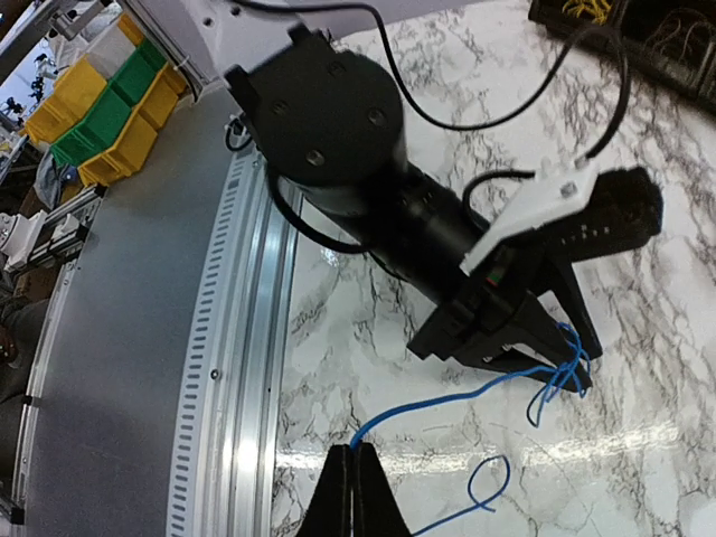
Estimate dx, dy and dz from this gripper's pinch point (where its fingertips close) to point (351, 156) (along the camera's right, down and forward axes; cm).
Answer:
(0.0, -9.1, 4.0)

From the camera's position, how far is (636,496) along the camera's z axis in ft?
0.58

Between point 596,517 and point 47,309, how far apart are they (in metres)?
0.88

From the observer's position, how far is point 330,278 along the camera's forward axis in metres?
0.36

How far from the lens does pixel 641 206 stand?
0.365 feet

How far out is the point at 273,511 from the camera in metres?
0.27

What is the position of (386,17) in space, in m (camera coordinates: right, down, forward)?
(0.067, -0.444, 0.591)

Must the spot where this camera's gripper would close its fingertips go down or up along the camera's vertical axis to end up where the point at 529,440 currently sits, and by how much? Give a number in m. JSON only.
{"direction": "down", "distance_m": 0.068}

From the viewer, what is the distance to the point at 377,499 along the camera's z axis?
0.07 meters

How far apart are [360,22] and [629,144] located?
0.52 metres

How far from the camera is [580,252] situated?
0.456ft

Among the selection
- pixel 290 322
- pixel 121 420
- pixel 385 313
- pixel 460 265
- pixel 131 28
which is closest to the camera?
pixel 460 265

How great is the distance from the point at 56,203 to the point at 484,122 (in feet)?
4.81

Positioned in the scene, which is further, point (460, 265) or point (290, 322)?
point (290, 322)

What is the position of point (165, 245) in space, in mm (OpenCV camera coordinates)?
(-257, -28, 498)

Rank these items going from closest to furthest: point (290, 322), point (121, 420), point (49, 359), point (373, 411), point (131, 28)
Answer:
point (373, 411), point (290, 322), point (121, 420), point (49, 359), point (131, 28)

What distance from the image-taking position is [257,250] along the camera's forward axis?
416mm

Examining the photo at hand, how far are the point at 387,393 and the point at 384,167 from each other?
0.20 metres

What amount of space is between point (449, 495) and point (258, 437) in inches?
6.60

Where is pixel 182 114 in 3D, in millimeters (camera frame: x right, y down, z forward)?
(-337, -306, 695)

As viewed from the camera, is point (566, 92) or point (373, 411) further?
point (566, 92)

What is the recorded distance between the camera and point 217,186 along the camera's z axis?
50.9 centimetres

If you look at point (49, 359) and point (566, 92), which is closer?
point (566, 92)

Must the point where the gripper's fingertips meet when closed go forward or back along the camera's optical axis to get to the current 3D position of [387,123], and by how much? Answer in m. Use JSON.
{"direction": "forward", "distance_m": 0.039}

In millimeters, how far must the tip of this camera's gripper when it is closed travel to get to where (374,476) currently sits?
20

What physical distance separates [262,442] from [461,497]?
17.2 cm

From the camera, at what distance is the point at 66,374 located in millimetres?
471
